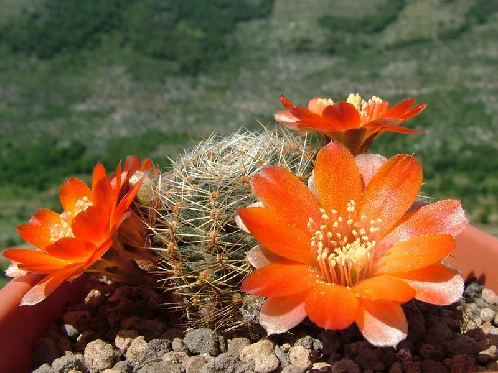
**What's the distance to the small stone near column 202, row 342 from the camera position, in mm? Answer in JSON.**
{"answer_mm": 179}

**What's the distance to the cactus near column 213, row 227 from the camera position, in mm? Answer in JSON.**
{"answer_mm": 175}

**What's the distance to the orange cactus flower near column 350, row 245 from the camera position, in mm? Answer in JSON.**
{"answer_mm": 164}

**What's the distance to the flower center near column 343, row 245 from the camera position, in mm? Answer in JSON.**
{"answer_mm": 166}

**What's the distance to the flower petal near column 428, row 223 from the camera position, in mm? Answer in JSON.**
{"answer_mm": 159}

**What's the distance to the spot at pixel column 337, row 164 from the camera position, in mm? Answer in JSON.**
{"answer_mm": 164}

